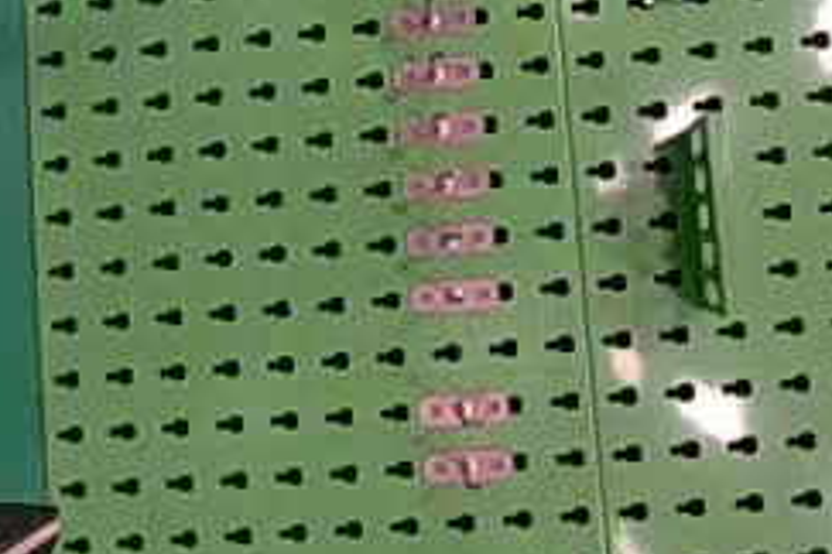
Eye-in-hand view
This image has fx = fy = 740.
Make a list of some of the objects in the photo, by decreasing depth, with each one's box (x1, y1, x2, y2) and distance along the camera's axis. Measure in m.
- pink plastic connector: [390, 3, 486, 41]; 0.671 m
- pink plastic connector: [394, 55, 483, 92]; 0.667 m
- pink plastic connector: [397, 109, 486, 147]; 0.665 m
- pink plastic connector: [407, 168, 490, 202]; 0.659 m
- pink plastic connector: [407, 222, 496, 260]; 0.656 m
- pink plastic connector: [411, 280, 507, 315]; 0.656 m
- pink plastic connector: [418, 393, 514, 431]; 0.648 m
- pink plastic connector: [425, 448, 517, 489]; 0.641 m

